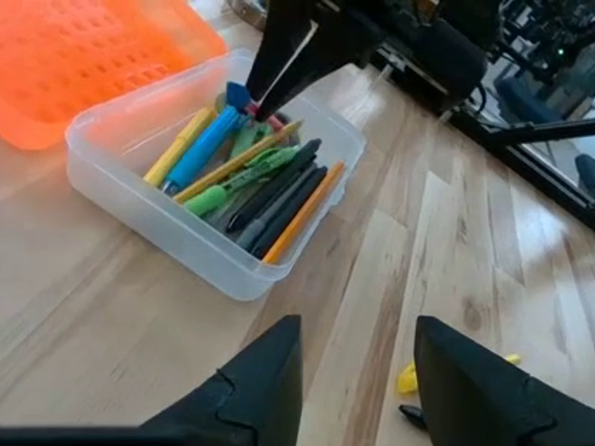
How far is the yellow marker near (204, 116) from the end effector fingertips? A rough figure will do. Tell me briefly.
0.26 m, roughly.
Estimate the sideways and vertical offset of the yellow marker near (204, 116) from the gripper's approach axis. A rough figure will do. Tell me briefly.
It's 0.09 m to the left and 0.04 m up.
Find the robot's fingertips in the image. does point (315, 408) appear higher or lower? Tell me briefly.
Point (315, 408) is lower in the image.
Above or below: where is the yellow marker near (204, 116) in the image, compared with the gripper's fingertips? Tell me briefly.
In the image, the yellow marker near (204, 116) is above the gripper's fingertips.
